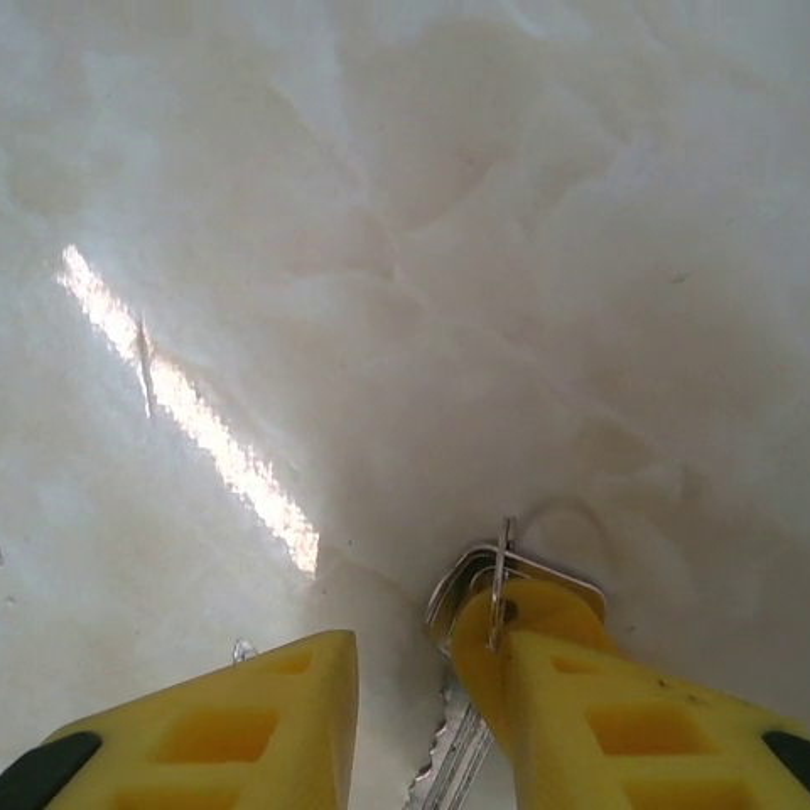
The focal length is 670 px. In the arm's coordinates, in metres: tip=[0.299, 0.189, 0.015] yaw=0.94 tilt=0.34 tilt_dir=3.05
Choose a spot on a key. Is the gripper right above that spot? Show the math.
Key: at (500, 579)
Spot straight below the gripper: (440, 642)
Error right in the picture ≈ 0.009 m
Error up in the picture ≈ 0.011 m
Picture right, in the arm's axes = (cos(yaw), sin(yaw)) = (cos(0.94), sin(0.94)) = (0.590, 0.808)
Picture up, in the arm's axes = (-sin(yaw), cos(yaw)) = (-0.808, 0.590)
Move = error right × picture right + error up × picture up = 0.009 × (0.590, 0.808) + 0.011 × (-0.808, 0.590) = (-0.004, 0.014) m
New position = tip + move = (0.299, 0.189) + (-0.004, 0.014) = (0.295, 0.203) m
Length of the move = √((-0.004)² + 0.014²) = 0.015 m
Lined up (within 0.02 m)? 0.015 < 0.02, so yes
